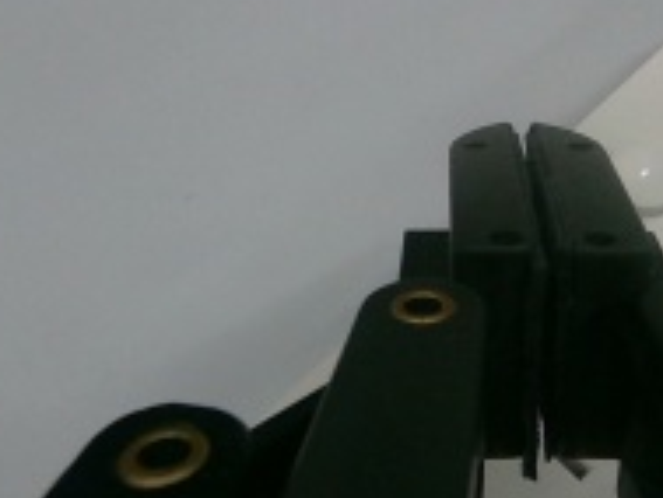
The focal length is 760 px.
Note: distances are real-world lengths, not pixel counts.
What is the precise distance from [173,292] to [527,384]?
0.11m

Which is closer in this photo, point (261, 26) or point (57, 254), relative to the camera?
point (57, 254)

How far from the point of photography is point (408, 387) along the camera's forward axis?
0.217 ft

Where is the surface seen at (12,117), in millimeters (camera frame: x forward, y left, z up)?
(205, 78, 33)

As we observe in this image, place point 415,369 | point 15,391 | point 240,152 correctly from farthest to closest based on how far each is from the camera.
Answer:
point 240,152, point 15,391, point 415,369

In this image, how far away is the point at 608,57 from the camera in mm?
187

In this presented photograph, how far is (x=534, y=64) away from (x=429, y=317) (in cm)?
13.3

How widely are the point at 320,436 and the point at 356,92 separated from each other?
142 mm

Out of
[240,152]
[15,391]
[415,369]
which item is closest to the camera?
[415,369]

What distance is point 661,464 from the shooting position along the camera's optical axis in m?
0.07

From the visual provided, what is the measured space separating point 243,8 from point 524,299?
0.15 meters

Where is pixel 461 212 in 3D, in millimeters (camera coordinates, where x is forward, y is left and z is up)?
(90, -16, 4)

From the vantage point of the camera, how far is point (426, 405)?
0.209 feet

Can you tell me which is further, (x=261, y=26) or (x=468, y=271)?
(x=261, y=26)

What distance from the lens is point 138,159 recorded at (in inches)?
7.60

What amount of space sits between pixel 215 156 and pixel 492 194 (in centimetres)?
10.8

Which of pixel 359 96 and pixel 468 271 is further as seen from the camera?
pixel 359 96

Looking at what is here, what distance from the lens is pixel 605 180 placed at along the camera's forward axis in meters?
0.09

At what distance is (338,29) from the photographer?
0.670 feet

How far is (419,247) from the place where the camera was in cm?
9.6

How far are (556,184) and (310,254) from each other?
8.6cm

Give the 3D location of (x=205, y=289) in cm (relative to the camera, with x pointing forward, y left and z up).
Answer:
(17.3, 2.6, -0.9)

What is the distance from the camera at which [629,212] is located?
0.09 meters
